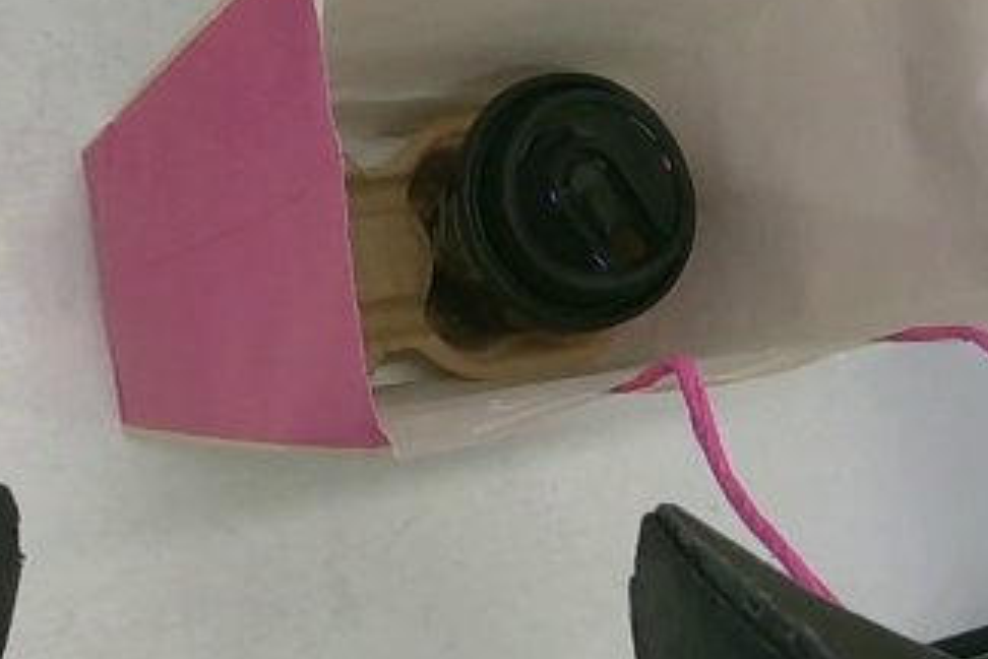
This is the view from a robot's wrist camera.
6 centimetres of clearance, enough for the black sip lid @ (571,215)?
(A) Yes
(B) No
(B) No
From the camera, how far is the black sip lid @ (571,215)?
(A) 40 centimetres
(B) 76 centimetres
(A) 40 centimetres
